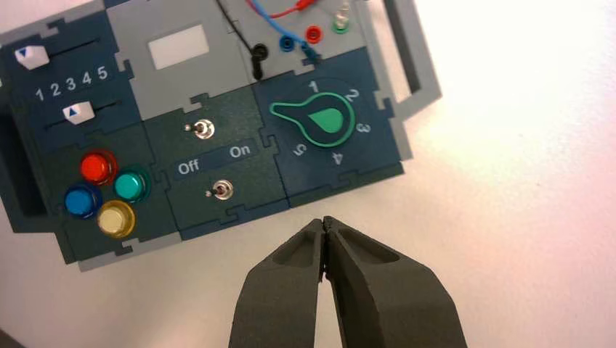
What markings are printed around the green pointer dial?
White numbers

Give the depth of the knob at 319,120 relative to the camera.
23.6 cm.

Has the spot at 257,25 got more than 45 cm of space between it and the camera? (Y/N)
N

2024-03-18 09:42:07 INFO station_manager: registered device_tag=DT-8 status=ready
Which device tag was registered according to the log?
The registered device tag is DT-8.

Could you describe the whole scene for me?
A panel made of interlocking grey and dark tiles lies at an angle on a pale surface, with handles at its two ends. It carries four coloured buttons, two toggle switches, two white sliders, a green dial and some coloured cables in sockets. The dark fingers of a gripper come in from the bottom of the view.

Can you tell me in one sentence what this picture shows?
A dark gripper points toward a grey and dark blue panel fitted with buttons, switches, sliders, a green dial and plugged-in cables, all on a pale surface.

